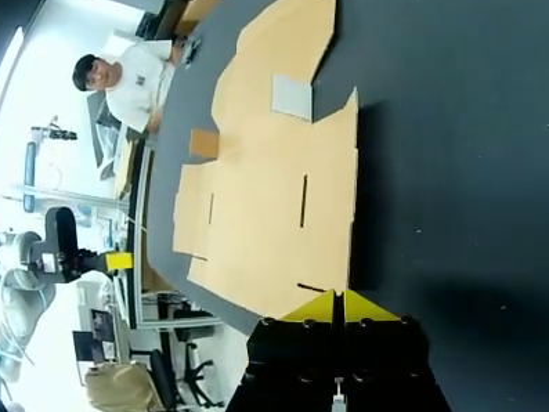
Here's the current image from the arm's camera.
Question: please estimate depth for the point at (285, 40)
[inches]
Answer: About 12.1 inches.

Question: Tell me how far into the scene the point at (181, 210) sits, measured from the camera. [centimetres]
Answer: 43.6 centimetres, roughly.

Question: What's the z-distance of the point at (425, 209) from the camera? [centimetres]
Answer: That's 15.6 centimetres.

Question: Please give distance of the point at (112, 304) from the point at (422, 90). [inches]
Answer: Straight line: 111.5 inches.

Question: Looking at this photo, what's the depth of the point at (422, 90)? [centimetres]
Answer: About 16.3 centimetres from the camera.

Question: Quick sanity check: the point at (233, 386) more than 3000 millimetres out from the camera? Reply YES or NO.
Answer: NO

